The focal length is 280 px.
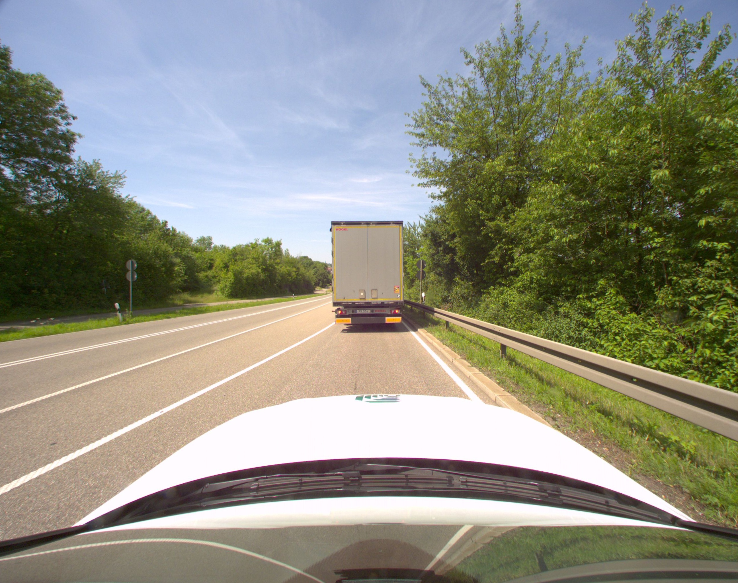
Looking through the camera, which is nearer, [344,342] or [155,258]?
[344,342]

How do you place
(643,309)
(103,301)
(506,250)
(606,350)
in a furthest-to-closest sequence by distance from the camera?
(103,301) > (506,250) > (643,309) > (606,350)

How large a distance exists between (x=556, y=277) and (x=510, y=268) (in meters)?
2.20

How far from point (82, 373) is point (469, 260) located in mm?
15434

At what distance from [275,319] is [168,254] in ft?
71.3

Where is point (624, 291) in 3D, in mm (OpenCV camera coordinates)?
(5840, 26, 6444)

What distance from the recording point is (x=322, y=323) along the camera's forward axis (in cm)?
1265

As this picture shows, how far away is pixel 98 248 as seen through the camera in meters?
22.4

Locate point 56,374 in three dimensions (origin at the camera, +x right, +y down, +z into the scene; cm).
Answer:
(-596, 157, 519)

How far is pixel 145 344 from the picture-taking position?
324 inches

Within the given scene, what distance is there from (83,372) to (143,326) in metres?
8.51

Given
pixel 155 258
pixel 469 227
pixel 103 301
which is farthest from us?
pixel 155 258

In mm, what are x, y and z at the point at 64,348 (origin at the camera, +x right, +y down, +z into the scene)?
(-8521, 1602, 7605)

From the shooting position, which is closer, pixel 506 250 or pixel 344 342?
pixel 344 342

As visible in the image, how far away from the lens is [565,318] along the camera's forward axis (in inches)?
282

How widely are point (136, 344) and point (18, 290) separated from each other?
1594 cm

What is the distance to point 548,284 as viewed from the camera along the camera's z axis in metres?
8.14

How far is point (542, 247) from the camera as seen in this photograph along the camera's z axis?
7568 mm

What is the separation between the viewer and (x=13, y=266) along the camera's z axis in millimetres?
15872

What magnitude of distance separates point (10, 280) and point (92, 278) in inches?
187

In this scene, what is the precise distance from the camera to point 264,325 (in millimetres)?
12272

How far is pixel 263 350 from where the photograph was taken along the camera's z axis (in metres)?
7.08

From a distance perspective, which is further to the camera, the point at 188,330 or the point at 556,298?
the point at 188,330
